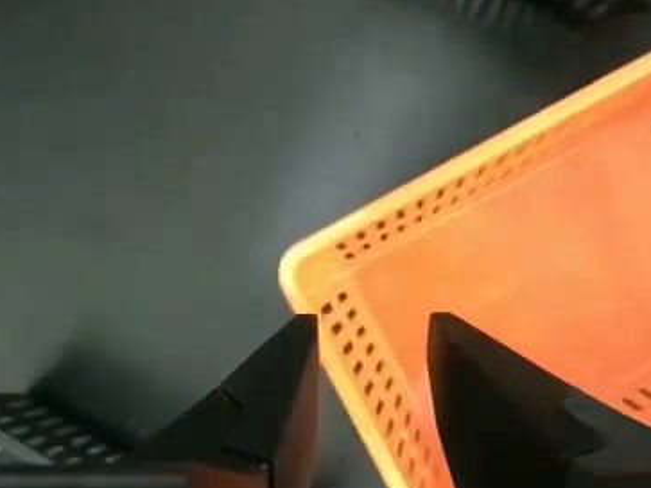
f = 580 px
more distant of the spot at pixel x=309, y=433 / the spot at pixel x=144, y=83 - the spot at pixel x=144, y=83
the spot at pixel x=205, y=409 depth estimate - 7.1 cm
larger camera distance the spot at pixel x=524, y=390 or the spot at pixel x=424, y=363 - the spot at pixel x=424, y=363
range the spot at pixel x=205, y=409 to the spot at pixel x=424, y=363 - 16.0 cm
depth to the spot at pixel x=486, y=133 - 22.6 cm
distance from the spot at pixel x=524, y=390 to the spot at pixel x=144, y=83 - 20.8 cm
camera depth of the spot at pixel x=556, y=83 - 22.5 cm
